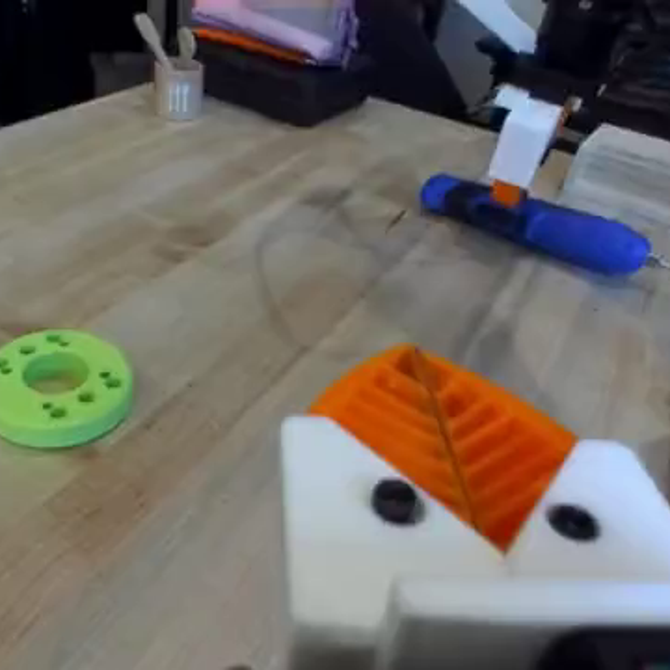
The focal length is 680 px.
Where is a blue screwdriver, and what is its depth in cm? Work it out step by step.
Pixel: (583, 239)
Endpoints: (540, 251), (552, 206)
Apparent size = sqrt((552 - 540)^2 + (251 - 206)^2) = 47 px
Physical size ≈ 4.2 cm
Depth = focal length * physical size / apparent size = 680 * 4.2 / 47 = 60.8 cm
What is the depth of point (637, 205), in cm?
73.3
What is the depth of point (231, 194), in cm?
65.8
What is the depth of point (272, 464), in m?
0.382
